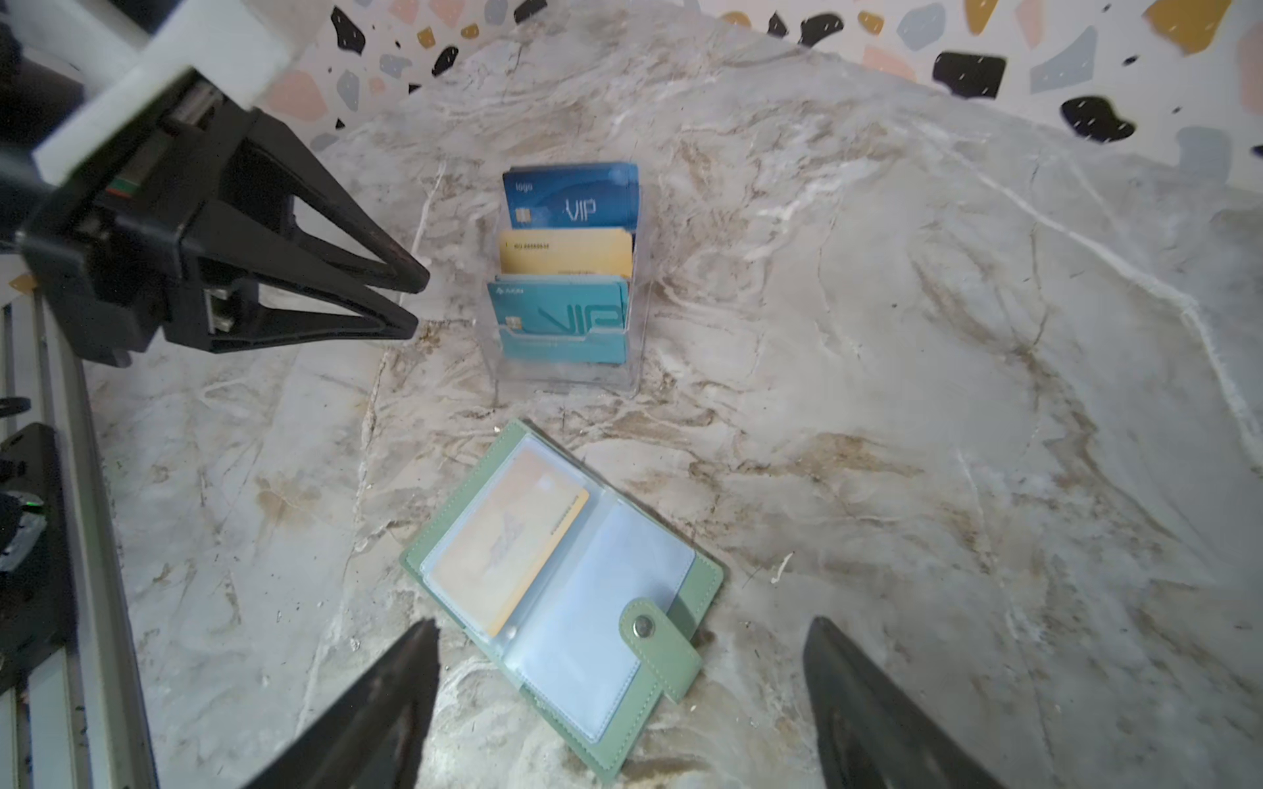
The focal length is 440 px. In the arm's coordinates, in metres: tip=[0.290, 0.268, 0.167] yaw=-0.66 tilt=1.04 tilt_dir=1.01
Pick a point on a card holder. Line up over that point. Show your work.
Card holder: pixel (620, 568)
Where the gripper would land: (661, 666)
Gap right in the image ~ -0.020 m
Gap up in the image ~ 0.042 m
Image right, in the arm's axes = (cos(yaw), sin(yaw)) = (cos(-0.66), sin(-0.66)) = (0.790, -0.613)
Image up, in the arm's axes = (-sin(yaw), cos(yaw)) = (0.613, 0.790)
Move = gap right * image right + gap up * image up = -0.020 * (0.790, -0.613) + 0.042 * (0.613, 0.790) = (0.010, 0.045) m
New position = tip + move = (0.290, 0.268) + (0.010, 0.045) = (0.300, 0.313) m
Length of the move = sqrt(0.010**2 + 0.045**2) = 0.046 m
Lined up already (within 0.02 m)? 0.046 >= 0.02, so no
